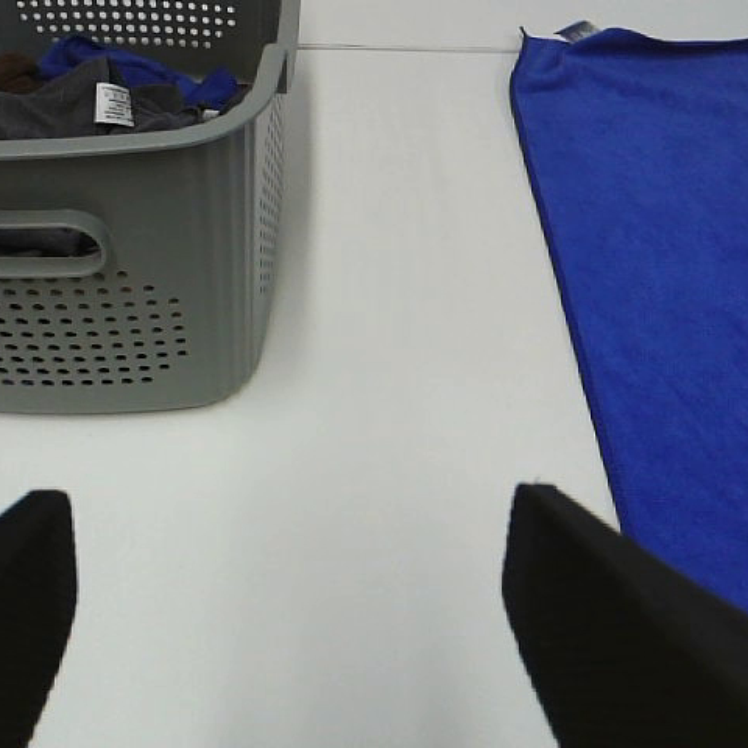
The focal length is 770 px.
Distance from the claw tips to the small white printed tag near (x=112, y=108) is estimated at 44.8cm.
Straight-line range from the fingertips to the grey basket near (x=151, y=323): 26.3cm.
